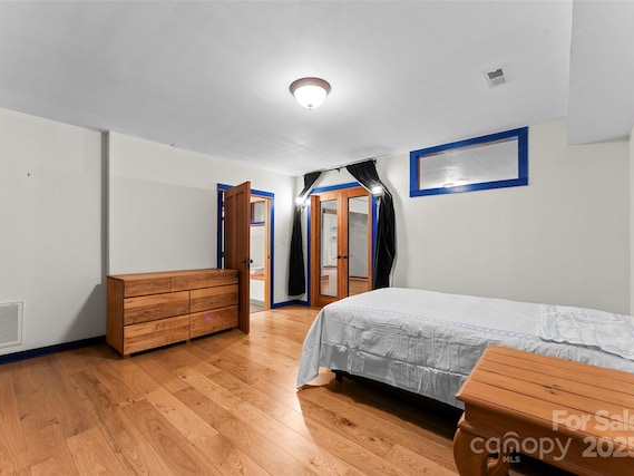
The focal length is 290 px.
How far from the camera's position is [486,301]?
279 cm

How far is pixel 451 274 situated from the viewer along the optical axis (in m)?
3.80

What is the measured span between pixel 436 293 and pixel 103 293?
392 cm

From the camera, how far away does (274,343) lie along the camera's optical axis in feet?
11.4

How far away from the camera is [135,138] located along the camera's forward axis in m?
3.68

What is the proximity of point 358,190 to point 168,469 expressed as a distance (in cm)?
423

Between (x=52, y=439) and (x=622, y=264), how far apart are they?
4716 millimetres

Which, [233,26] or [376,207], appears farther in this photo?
[376,207]

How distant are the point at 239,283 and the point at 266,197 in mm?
1802

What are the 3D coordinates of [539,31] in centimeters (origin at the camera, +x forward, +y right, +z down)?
(183, 137, -127)

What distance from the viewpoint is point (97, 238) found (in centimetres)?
348

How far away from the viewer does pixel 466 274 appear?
3.68 meters

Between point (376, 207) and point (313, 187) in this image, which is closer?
point (376, 207)

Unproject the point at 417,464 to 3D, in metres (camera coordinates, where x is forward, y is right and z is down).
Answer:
(1.60, 0.54, 1.23)

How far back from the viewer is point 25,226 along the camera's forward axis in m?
2.97

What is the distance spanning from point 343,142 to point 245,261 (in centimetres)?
206

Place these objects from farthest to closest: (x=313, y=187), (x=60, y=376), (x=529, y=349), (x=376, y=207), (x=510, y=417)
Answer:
(x=313, y=187) → (x=376, y=207) → (x=60, y=376) → (x=529, y=349) → (x=510, y=417)

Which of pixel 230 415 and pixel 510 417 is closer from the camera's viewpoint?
pixel 510 417

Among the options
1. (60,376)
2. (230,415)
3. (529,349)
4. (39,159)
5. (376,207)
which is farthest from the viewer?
(376,207)

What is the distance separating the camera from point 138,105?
2.81 m

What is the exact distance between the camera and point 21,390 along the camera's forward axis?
7.58ft

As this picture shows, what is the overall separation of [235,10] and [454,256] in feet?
11.3

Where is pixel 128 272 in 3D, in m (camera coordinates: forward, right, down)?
(3.59, -2.36, 0.43)
